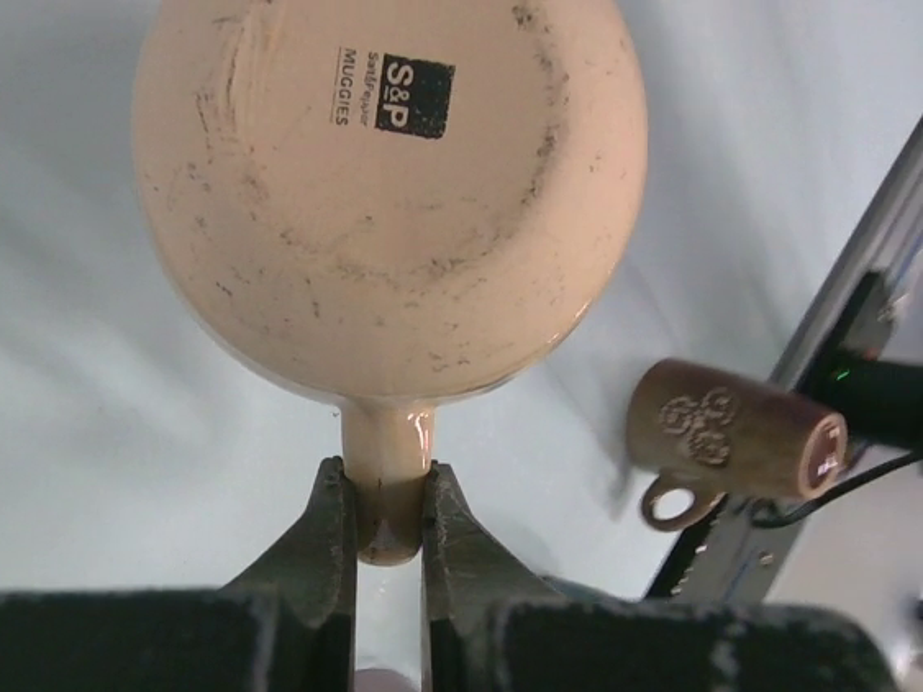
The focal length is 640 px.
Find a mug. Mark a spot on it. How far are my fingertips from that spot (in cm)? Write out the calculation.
Where the fingertips would meet: at (395, 474), depth ≈ 14.9 cm
Mug: at (392, 187), depth ≈ 9.5 cm
Forward = object depth − fingertip depth = 9.5 − 14.9 = -5.4 cm
Right of the fingertips ≈ 0.0 cm
Down from the fingertips ≈ -4.9 cm
Total distance = √(forward² + right² + down²) = √((-5.4)² + 0.0² + (-4.9)²) = 7.3 cm
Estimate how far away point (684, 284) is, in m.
0.35
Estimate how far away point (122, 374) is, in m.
0.20
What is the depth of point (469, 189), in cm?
9.5
